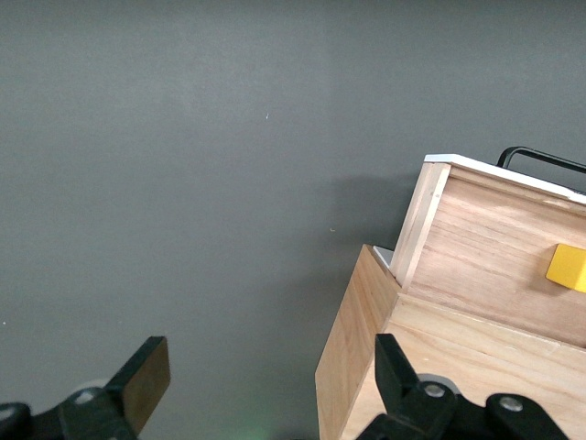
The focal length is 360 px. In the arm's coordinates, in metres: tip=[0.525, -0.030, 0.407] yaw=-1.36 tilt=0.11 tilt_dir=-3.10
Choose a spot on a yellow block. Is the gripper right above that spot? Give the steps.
Yellow block: pixel (566, 270)
Where the gripper would land: (294, 212)
Error right in the picture ≈ 0.331 m
Error up in the picture ≈ -0.049 m
Picture right, in the arm's axes = (cos(yaw), sin(yaw)) = (cos(-1.36), sin(-1.36)) = (0.209, -0.978)
Picture up, in the arm's axes = (-sin(yaw), cos(yaw)) = (0.978, 0.209)
Move = error right × picture right + error up × picture up = 0.331 × (0.209, -0.978) + (-0.049) × (0.978, 0.209) = (0.021, -0.334) m
Goal = tip + move = (0.525, -0.030) + (0.021, -0.334) = (0.546, -0.364) m
Length of the move = √(0.021² + (-0.334)²) = 0.335 m
Lined up (within 0.02 m)? 0.335 ≥ 0.02, so no
